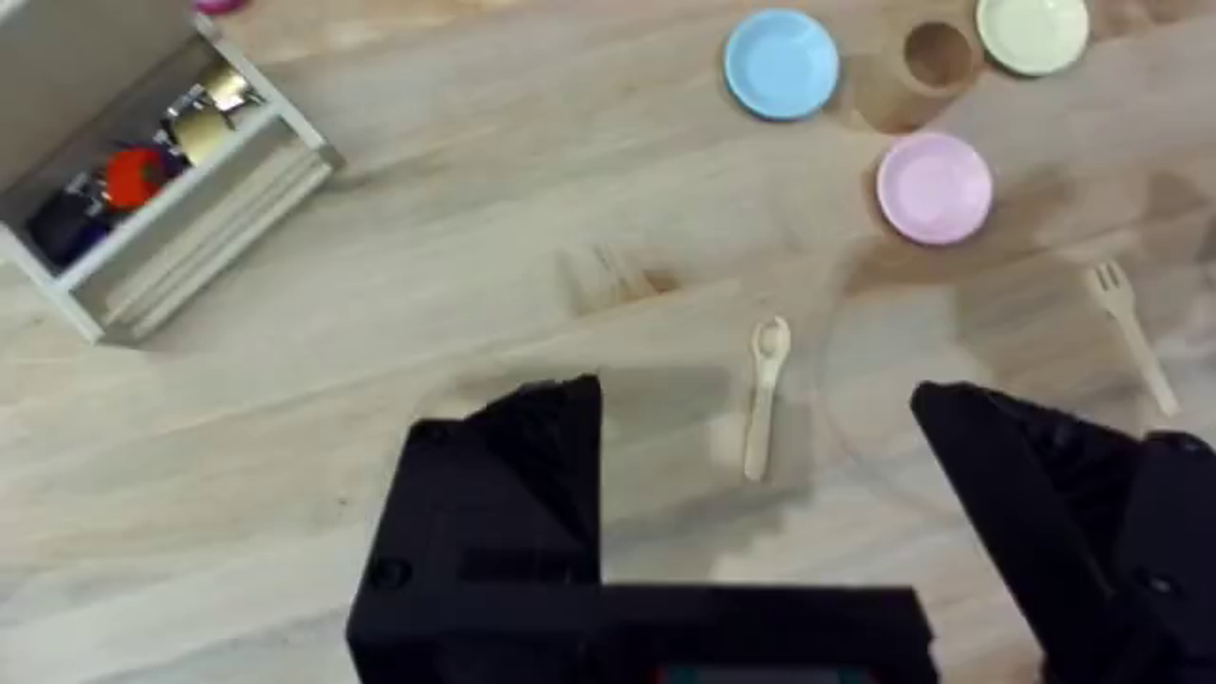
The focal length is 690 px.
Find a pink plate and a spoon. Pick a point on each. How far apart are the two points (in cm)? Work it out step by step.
Pink plate: pixel (935, 177), depth ≈ 47.9 cm
Spoon: pixel (770, 339), depth ≈ 46.8 cm
Offset in the image plane ≈ 16.2 cm
Depth offset = 47.9 - 46.8 = 1.1 cm
Distance = √(offset in the image plane² + depth offset²) = √(16.2² + 1.1²) = 16.2 cm
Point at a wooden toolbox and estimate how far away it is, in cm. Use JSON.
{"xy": [103, 57], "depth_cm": 40.5}
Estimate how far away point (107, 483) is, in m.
0.444
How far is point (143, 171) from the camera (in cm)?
43.1
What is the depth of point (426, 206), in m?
0.471
